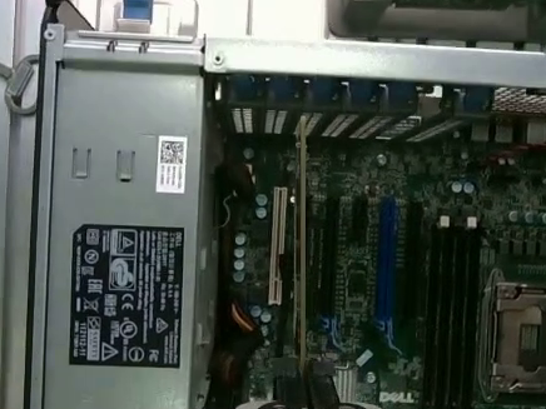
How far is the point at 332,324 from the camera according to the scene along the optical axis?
1.197 ft

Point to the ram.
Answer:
(301, 247)

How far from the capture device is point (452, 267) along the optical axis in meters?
0.371

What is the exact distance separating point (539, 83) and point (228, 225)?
21.3cm

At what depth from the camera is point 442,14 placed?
1.274 feet

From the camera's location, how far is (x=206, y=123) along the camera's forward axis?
240 mm

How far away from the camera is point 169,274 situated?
22.3cm

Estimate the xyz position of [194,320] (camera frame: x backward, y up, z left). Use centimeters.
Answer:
(-23.0, -5.5, 3.7)

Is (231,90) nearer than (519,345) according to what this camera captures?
Yes

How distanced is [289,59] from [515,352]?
291 mm

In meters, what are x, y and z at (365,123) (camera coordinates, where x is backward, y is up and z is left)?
(-0.303, 0.050, -0.056)

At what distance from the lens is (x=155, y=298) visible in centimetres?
22.3

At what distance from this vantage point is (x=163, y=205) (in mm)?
223

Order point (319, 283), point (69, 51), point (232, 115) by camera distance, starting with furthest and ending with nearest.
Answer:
1. point (319, 283)
2. point (232, 115)
3. point (69, 51)

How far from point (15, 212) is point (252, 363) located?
0.218m

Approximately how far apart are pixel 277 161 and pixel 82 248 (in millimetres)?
182

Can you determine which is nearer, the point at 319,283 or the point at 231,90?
the point at 231,90

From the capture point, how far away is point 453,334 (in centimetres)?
37.0
